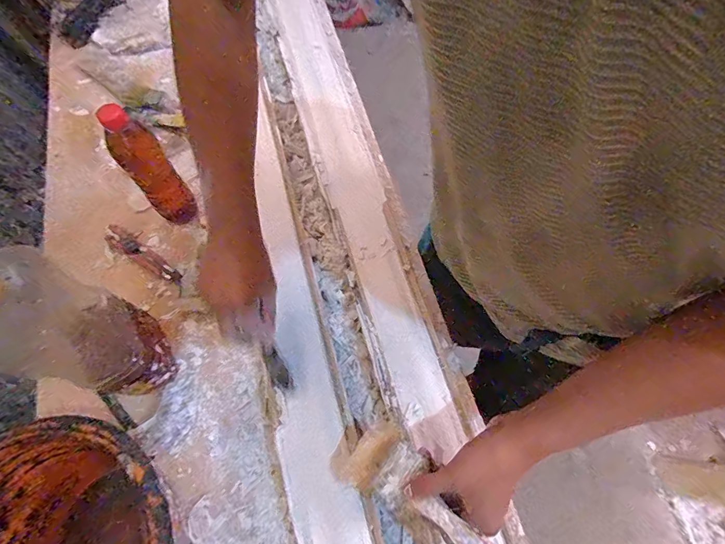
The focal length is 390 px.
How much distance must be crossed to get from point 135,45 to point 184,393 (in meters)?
0.771

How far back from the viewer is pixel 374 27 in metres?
2.120

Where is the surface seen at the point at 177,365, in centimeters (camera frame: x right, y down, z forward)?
(-27.4, 13.9, 57.8)

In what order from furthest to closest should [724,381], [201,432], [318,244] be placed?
[318,244], [201,432], [724,381]

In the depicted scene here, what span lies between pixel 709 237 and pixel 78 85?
1.056 metres

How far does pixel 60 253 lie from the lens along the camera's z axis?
628mm

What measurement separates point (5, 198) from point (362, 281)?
4.300 ft

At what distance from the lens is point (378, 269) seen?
0.583 metres

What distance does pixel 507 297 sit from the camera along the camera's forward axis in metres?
0.433

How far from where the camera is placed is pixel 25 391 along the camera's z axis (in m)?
1.004

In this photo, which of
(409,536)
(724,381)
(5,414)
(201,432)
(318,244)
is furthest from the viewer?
(5,414)

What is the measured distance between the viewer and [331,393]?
516 millimetres

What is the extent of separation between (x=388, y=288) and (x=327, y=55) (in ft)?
1.689

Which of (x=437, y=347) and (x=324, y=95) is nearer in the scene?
(x=437, y=347)

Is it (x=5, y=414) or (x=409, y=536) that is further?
(x=5, y=414)

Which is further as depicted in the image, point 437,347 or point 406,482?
point 437,347

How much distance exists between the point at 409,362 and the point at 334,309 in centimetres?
13.8

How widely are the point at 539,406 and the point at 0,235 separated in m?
1.509

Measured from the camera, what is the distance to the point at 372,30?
2.126m

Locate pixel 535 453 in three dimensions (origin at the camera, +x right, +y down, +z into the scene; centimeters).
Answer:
(15.9, 16.6, 35.7)

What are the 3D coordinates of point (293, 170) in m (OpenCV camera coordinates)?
(-0.124, -0.182, 0.701)

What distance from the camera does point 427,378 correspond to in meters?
0.527

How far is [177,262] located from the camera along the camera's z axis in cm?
64.0
